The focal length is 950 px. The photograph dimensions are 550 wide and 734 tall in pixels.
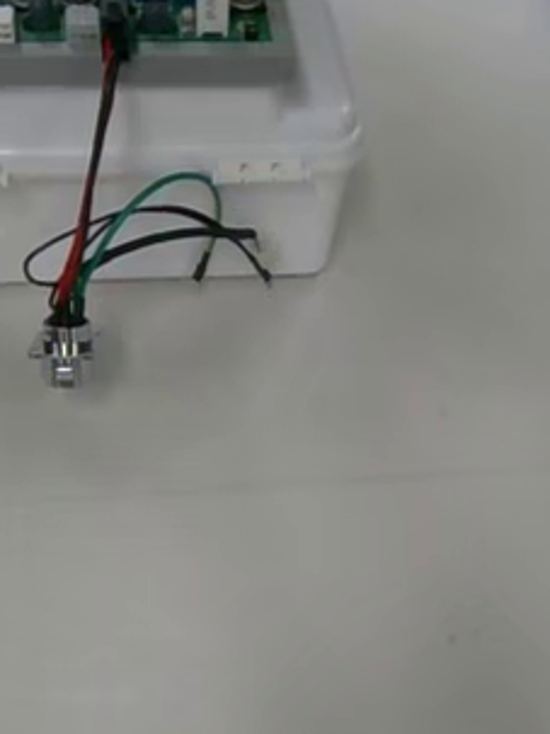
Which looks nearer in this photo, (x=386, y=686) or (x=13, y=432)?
(x=386, y=686)

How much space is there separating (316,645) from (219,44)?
276 mm

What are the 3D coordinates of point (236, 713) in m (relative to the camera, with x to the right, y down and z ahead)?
(-0.016, 0.148, 0.399)

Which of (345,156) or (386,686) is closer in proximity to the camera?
(386,686)

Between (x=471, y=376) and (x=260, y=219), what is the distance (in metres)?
0.145

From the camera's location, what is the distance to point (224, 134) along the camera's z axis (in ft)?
1.515

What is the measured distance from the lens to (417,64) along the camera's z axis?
0.718 m

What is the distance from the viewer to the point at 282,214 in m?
0.505

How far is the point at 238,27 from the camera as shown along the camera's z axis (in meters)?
0.452

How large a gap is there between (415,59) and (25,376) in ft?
1.308

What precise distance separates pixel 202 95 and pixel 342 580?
23.9cm

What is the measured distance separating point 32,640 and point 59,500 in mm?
72

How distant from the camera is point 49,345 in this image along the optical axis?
0.467 metres

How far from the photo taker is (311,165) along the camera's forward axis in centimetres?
47.6

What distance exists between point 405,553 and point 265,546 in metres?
0.068

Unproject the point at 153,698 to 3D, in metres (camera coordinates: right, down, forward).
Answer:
(-0.052, 0.142, 0.401)

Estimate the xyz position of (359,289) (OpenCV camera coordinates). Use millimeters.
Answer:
(50, -45, 565)

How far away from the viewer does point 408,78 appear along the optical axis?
27.78 inches

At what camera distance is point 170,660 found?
0.412 m

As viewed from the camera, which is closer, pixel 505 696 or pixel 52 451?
pixel 505 696

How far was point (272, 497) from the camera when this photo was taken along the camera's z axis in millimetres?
469
